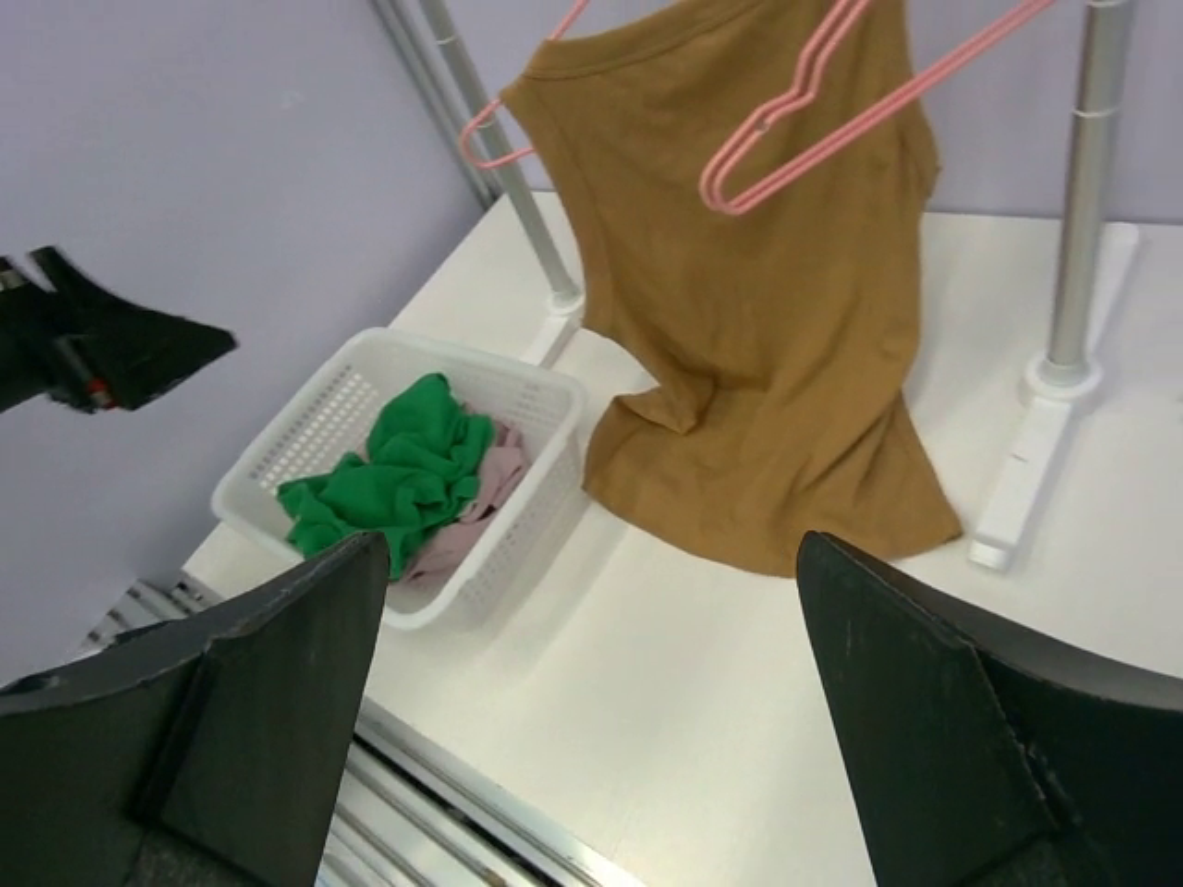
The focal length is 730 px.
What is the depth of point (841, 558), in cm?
12.6
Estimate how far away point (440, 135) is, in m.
1.053
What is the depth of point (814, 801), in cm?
48.3
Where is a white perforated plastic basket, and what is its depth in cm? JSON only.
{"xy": [326, 424], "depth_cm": 80.7}
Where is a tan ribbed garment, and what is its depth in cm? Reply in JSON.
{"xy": [769, 318], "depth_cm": 63.9}
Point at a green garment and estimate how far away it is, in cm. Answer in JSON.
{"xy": [416, 481], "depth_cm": 64.1}
